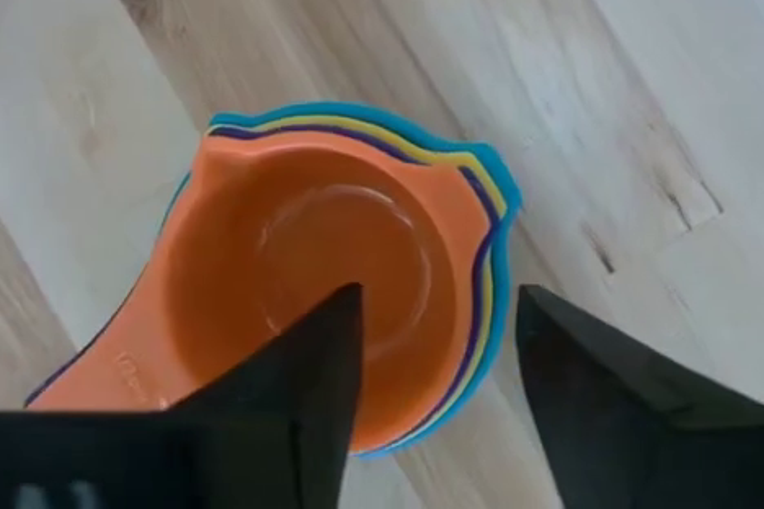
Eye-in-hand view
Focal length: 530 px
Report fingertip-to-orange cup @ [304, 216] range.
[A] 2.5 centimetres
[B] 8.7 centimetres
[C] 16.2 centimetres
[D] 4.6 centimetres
D
